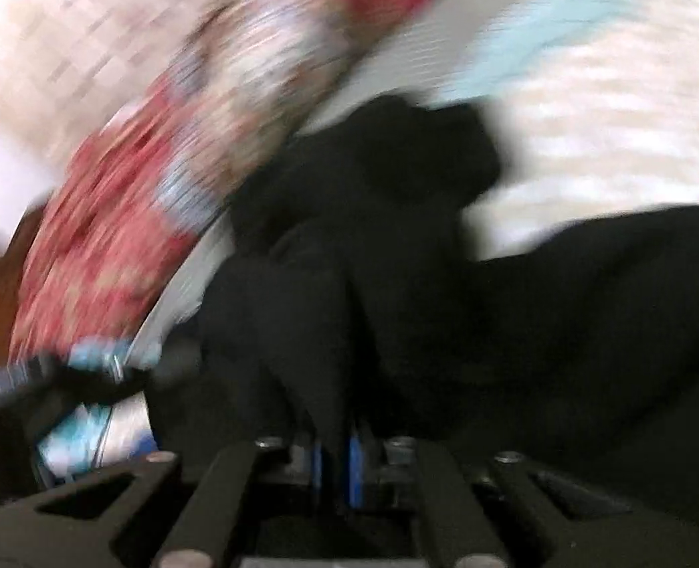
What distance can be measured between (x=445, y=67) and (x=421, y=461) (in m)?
0.45

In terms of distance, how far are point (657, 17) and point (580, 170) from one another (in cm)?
13.6

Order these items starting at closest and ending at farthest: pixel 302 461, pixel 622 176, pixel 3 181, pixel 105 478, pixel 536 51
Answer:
pixel 105 478, pixel 302 461, pixel 622 176, pixel 536 51, pixel 3 181

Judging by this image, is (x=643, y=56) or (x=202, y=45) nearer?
(x=643, y=56)

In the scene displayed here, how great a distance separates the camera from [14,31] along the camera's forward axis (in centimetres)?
111.7

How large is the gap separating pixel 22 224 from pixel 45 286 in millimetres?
314

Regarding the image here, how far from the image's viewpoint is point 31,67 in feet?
4.00

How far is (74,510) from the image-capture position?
0.214ft

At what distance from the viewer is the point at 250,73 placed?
67.8 cm

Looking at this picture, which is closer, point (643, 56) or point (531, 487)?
point (531, 487)

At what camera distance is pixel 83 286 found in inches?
40.05

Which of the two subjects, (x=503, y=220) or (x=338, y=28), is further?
(x=338, y=28)

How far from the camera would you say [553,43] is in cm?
32.7

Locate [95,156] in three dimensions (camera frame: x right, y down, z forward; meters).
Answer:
(-0.692, -0.355, 1.211)

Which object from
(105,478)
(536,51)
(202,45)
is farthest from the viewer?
(202,45)

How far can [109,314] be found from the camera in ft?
3.15

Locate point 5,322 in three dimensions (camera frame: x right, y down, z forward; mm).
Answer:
(-918, 95, 1096)

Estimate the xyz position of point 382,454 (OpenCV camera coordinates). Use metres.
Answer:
(0.007, 0.035, 0.097)

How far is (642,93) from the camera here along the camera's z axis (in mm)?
233

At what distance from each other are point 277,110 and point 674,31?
54.5 centimetres

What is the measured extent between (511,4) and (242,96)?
0.42 meters

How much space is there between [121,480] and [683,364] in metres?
0.16

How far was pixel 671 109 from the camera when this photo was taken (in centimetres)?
21.0
